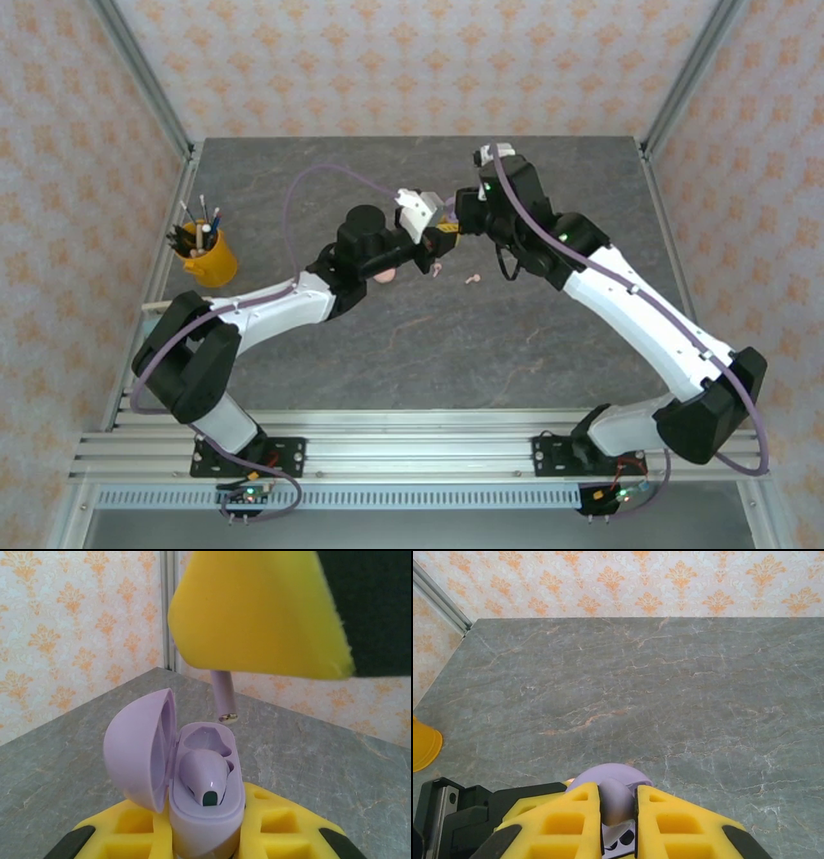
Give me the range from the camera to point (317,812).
36.5 centimetres
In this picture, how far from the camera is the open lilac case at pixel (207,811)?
5.9 centimetres
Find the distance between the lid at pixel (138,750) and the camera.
5.8 centimetres
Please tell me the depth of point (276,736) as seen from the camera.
50.8 centimetres
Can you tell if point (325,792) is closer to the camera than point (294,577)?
No
